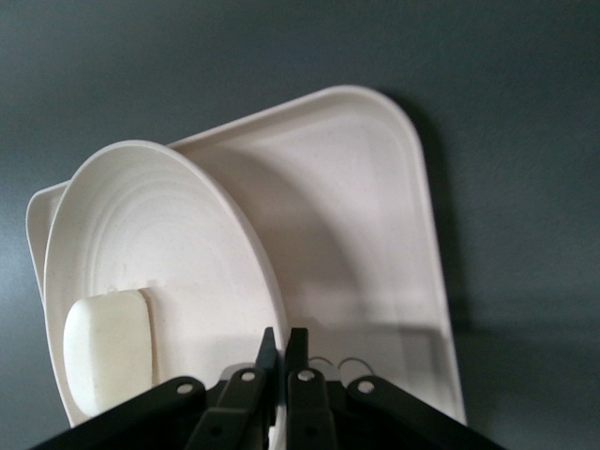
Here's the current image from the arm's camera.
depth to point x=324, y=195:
16.4 cm
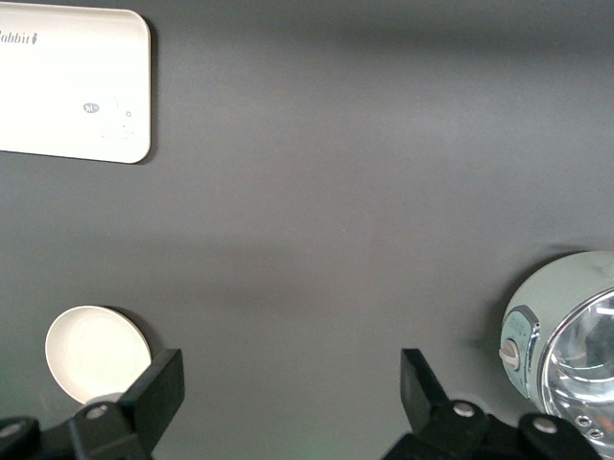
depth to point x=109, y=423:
10.3 cm
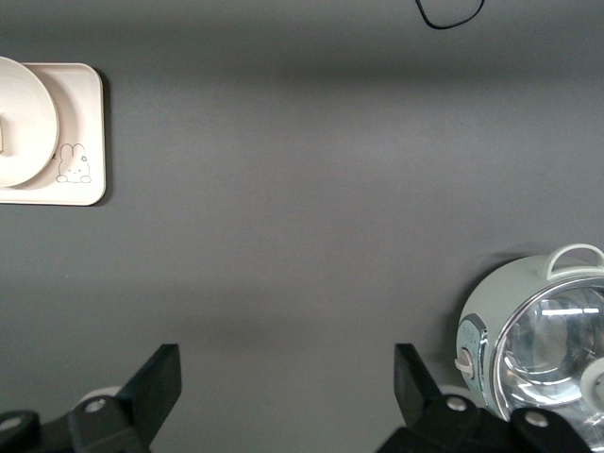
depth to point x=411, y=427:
9.1 cm
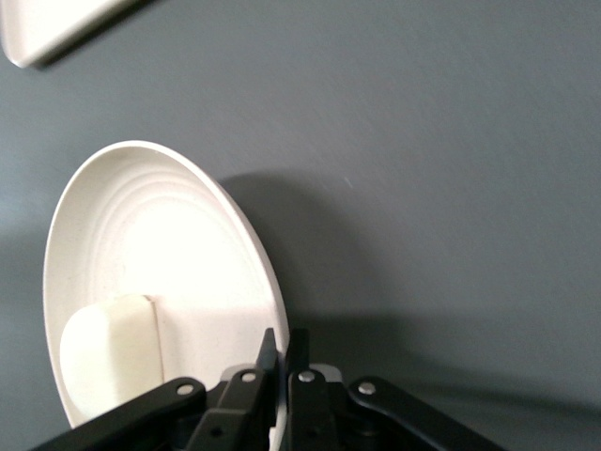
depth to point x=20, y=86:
35.4 cm
